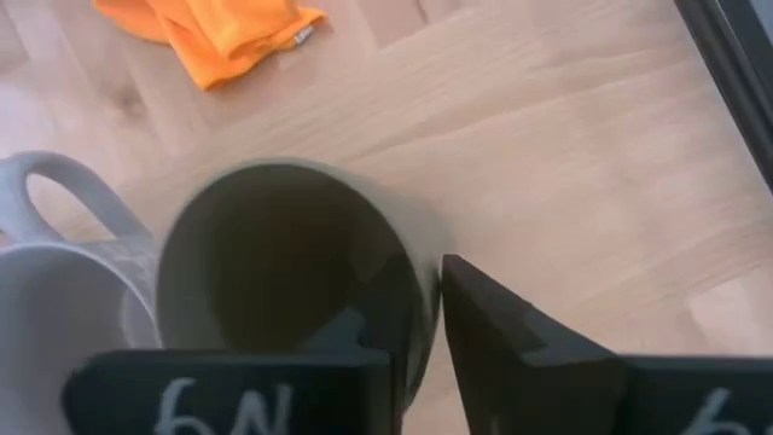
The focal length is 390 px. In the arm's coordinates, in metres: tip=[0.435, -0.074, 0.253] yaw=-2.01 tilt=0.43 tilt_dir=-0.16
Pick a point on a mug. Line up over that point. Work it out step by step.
Mug: at (60, 284)
Where the gripper would land: (428, 259)
Error right in the picture ≈ -0.174 m
Error up in the picture ≈ -0.011 m
Picture right, in the arm's axes = (cos(yaw), sin(yaw)) = (cos(-2.01), sin(-2.01)) = (-0.425, -0.905)
Picture up, in the arm's axes = (-sin(yaw), cos(yaw)) = (0.905, -0.425)
Move = error right · picture right + error up · picture up = -0.174 · (-0.425, -0.905) + (-0.011) · (0.905, -0.425) = (0.064, 0.162) m
Goal = tip + move = (0.435, -0.074) + (0.064, 0.162) = (0.499, 0.088) m
Length of the move = √(0.064² + 0.162²) = 0.174 m
Already lined up (within 0.02 m)? 0.174 ≥ 0.02, so no
